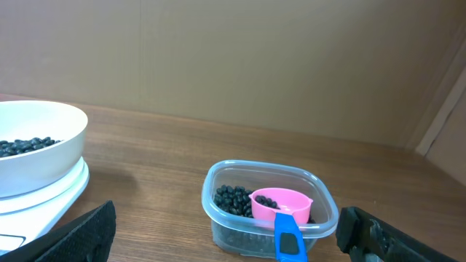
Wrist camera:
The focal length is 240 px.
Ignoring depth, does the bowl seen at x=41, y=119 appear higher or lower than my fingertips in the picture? higher
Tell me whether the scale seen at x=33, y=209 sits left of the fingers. yes
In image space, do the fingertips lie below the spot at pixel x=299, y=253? no
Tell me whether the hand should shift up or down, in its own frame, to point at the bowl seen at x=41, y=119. down
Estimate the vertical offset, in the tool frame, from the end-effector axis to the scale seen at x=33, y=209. down 12.7 cm
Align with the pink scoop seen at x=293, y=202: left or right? right
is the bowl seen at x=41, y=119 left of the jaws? yes
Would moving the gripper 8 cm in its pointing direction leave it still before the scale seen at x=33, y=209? yes
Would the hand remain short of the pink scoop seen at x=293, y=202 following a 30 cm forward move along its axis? no
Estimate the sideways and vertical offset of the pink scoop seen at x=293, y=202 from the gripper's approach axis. right 8.3 cm; down 14.5 cm
